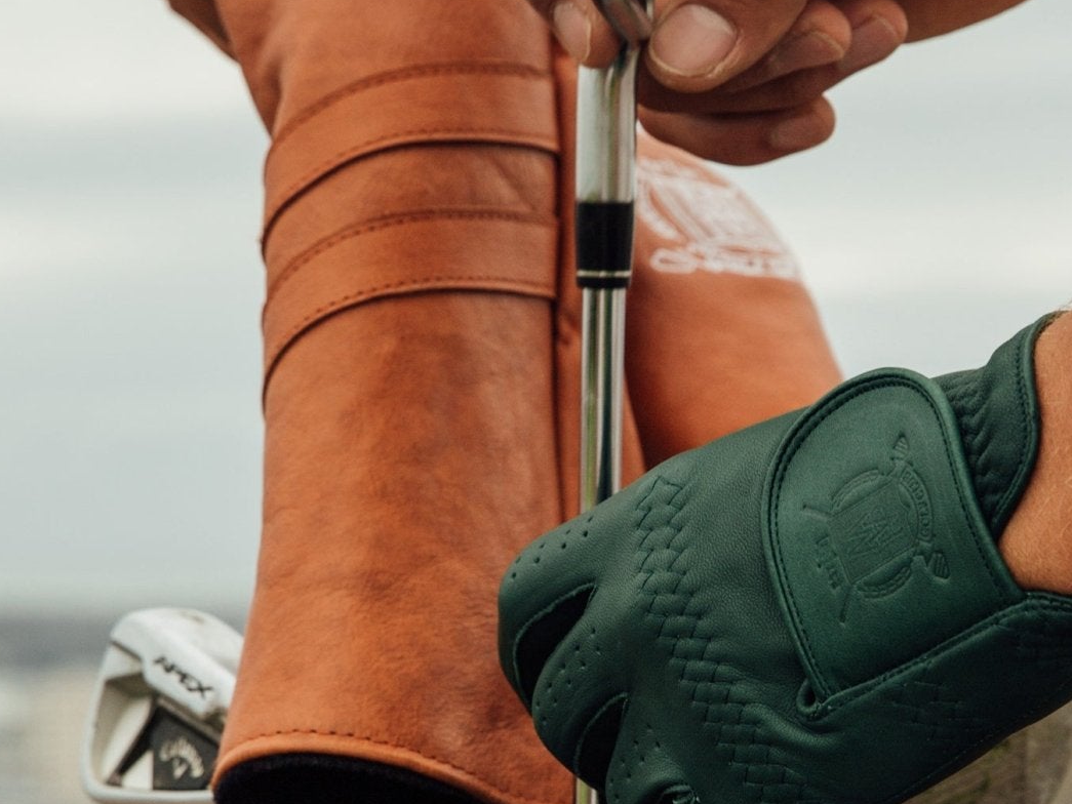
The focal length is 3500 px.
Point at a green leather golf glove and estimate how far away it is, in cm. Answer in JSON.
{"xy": [802, 625], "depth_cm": 72.9}
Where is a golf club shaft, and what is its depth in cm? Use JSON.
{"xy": [600, 474], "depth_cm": 83.3}
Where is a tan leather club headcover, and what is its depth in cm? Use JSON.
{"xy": [424, 282], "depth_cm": 87.0}
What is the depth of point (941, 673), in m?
0.716
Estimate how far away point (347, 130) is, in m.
0.888
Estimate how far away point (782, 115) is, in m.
0.934
